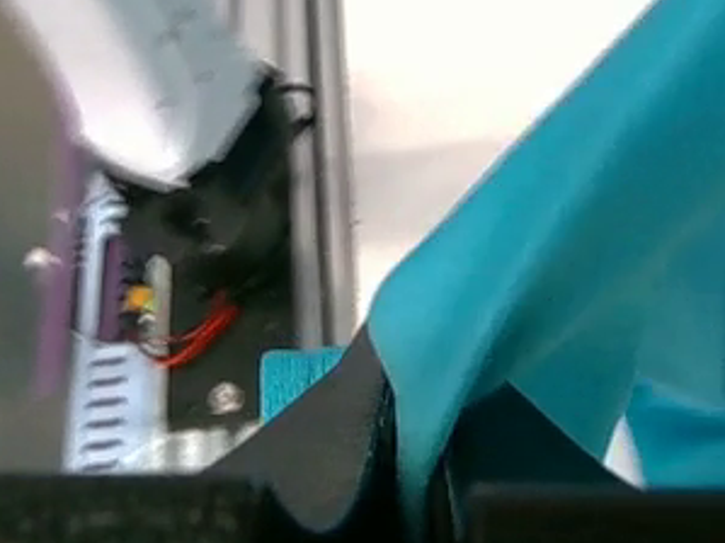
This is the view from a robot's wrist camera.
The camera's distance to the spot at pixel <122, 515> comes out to 0.035 m.
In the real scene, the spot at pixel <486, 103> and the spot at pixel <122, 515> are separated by 0.537 m, point to point.
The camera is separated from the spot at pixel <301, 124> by 0.563 m.
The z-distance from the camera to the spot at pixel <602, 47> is 0.559 m.
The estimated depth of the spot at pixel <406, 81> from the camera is 0.569 m.
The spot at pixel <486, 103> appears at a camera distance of 0.554 m.
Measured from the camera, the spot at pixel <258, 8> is 0.606 m away.
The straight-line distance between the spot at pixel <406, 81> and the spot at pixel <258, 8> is 0.114 m.
